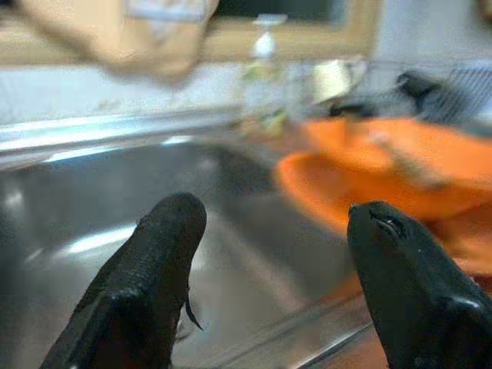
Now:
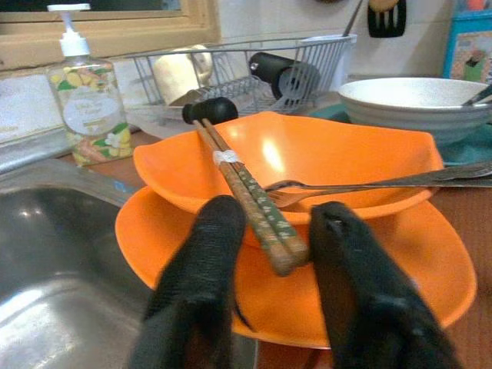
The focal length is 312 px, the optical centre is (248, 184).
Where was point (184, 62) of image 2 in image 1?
[338, 71]
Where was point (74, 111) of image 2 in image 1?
[252, 95]
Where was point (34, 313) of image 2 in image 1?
hidden
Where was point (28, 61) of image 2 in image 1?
[227, 55]
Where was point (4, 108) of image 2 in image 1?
[205, 85]
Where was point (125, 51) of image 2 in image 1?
[293, 56]
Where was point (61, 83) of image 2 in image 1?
[250, 72]
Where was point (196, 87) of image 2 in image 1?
[345, 92]
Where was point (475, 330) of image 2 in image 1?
out of view
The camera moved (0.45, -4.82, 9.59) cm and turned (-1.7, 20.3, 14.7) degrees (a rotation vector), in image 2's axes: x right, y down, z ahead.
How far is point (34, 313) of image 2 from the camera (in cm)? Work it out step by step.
Match in image 1: hidden, so can't triangulate
Estimated depth ~ 36.9 cm
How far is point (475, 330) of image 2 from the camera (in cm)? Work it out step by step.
Match in image 1: out of view, so can't triangulate
Estimated depth ~ 15.9 cm
